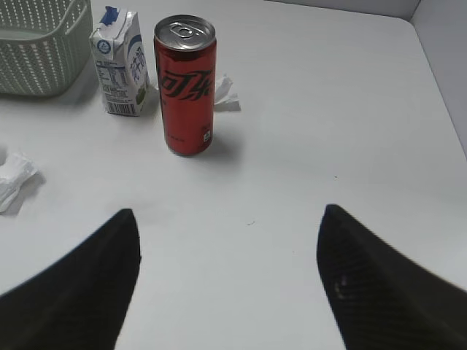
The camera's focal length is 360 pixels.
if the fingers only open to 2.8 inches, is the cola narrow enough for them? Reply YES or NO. YES.
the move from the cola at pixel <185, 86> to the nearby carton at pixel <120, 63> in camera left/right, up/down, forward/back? 2.9 inches to the left, 1.4 inches up, 1.9 inches forward.
